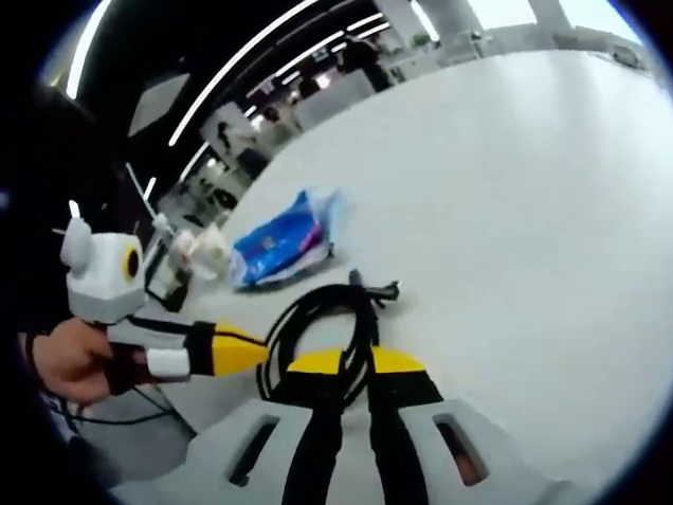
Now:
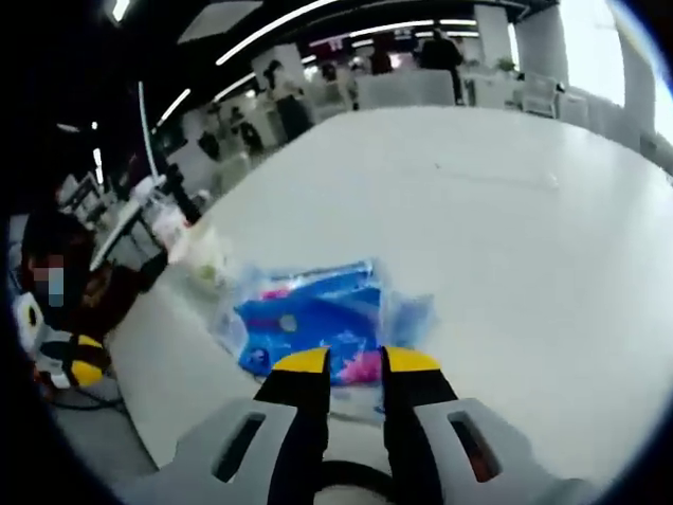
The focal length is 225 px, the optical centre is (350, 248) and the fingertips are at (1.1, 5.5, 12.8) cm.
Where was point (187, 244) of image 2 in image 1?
[199, 244]
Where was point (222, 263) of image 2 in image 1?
[226, 246]
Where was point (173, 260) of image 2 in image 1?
[190, 255]
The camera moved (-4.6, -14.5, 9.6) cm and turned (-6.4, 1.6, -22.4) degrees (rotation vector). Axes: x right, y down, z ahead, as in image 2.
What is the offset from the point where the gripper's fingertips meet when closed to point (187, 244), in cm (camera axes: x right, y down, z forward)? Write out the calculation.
In image 1: (199, 244)
Lens distortion: too large to triangulate
Depth ~ 23.3 cm
Right of the camera ~ -20.8 cm
Down from the camera ~ -0.5 cm
From the fingertips = (right, down, depth) - fingertips = (-20.8, -0.5, 23.3) - (1.1, 5.5, 12.8) = (-21.9, -6.0, 10.5) cm
Is that point where the fingertips would close? no
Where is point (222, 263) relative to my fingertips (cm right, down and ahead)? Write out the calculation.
In image 1: (226, 246)
Lens distortion: too large to triangulate
Depth ~ 24.5 cm
Right of the camera ~ -15.7 cm
Down from the camera ~ 1.9 cm
From the fingertips = (right, down, depth) - fingertips = (-15.7, 1.9, 24.5) - (1.1, 5.5, 12.8) = (-16.8, -3.6, 11.7) cm
Is that point where the fingertips would close? no
